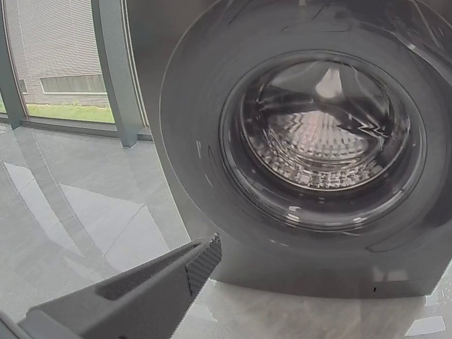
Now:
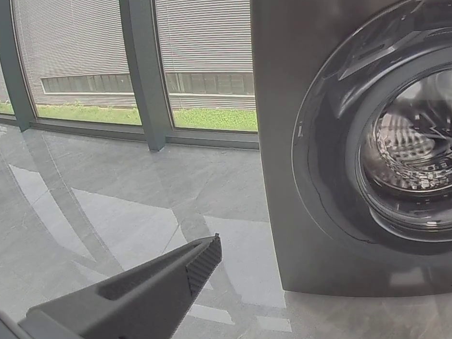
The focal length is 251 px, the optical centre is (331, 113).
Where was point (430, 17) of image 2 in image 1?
[248, 11]
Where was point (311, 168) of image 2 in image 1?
[183, 157]
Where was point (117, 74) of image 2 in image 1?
[101, 74]
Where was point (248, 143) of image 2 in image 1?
hidden
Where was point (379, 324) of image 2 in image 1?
[296, 322]
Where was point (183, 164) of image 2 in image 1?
[150, 160]
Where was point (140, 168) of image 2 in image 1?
[112, 163]
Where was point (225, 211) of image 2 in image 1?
hidden
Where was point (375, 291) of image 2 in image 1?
[293, 288]
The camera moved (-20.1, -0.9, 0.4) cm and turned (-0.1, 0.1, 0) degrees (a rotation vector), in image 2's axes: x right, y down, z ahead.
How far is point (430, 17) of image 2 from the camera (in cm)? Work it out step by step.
Match in image 1: (248, 11)
Lens distortion: too large to triangulate
Estimated depth ≈ 25.4 cm
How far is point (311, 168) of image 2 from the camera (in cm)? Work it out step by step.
Match in image 1: (183, 157)
Lens distortion: too large to triangulate
Estimated depth ≈ 34.5 cm
